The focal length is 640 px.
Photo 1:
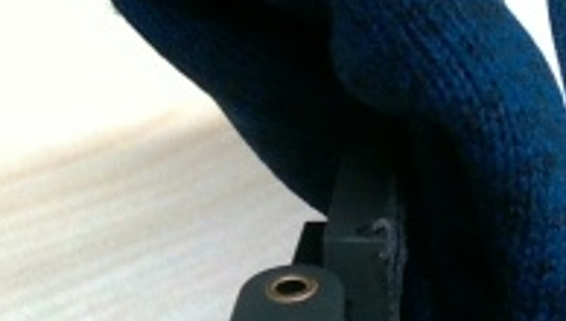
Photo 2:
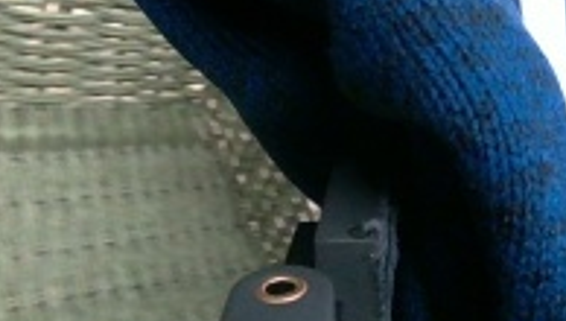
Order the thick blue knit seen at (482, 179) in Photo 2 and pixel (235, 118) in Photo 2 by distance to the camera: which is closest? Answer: the thick blue knit seen at (482, 179) in Photo 2
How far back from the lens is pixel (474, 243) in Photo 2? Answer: 8.2 centimetres
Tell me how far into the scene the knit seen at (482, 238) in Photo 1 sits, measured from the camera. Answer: 7.9 centimetres
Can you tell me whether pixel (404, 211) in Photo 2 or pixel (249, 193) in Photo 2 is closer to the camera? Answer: pixel (404, 211) in Photo 2
